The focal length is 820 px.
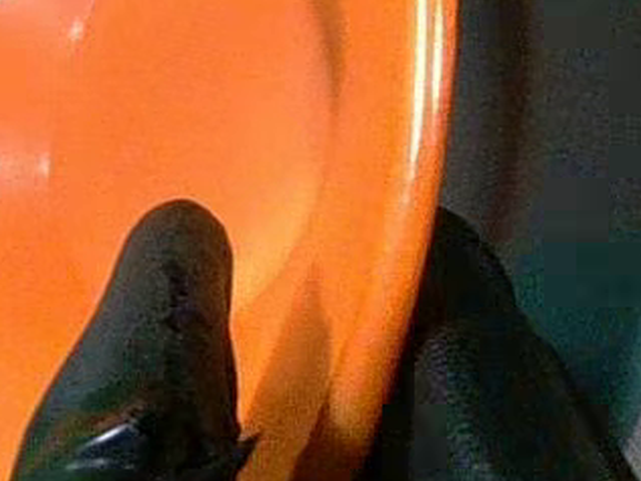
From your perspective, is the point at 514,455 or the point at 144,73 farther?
the point at 144,73

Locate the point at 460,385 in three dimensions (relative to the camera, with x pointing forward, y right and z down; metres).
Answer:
(0.067, 0.010, 0.011)

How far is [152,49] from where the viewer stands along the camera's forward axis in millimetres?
162

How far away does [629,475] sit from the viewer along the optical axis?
6.8cm

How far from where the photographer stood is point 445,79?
6.6cm

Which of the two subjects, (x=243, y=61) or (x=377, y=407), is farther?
(x=243, y=61)

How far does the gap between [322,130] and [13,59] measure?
0.098 metres

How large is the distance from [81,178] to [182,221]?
0.107 meters

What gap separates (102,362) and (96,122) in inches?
4.73

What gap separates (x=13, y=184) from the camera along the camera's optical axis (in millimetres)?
193

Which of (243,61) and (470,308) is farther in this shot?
(243,61)

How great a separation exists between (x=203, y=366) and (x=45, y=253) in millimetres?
135

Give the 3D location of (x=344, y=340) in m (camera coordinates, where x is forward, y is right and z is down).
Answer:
(0.071, 0.002, 0.008)

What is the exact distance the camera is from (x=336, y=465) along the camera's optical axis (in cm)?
7.3

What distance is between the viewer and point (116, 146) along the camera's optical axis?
6.85 inches

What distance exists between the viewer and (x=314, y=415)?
7.3 cm

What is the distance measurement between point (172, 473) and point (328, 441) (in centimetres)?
1.5

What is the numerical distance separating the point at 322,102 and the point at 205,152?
0.034 meters

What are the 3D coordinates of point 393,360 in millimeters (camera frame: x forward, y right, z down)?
(69, 6, 10)

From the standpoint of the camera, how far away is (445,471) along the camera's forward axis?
0.066 meters

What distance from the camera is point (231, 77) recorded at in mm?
145
